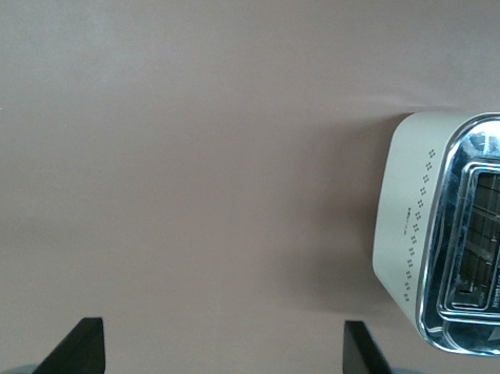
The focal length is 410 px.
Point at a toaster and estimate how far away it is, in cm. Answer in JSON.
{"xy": [481, 221], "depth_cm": 41.9}
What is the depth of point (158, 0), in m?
0.516
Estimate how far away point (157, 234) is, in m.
0.572
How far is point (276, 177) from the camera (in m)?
0.559
